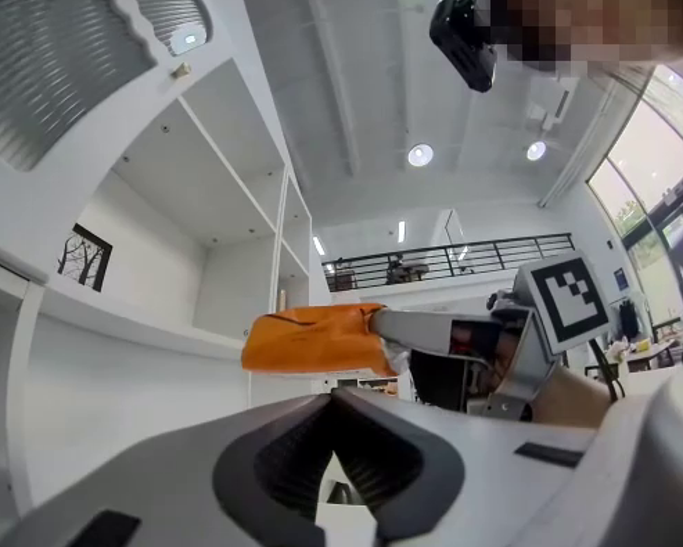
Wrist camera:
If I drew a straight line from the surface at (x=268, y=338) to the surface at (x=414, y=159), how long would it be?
16.1 ft
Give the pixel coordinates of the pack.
(x=311, y=338)
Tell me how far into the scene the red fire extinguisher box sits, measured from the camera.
I can't see the red fire extinguisher box here.
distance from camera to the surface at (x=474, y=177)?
15.0 ft
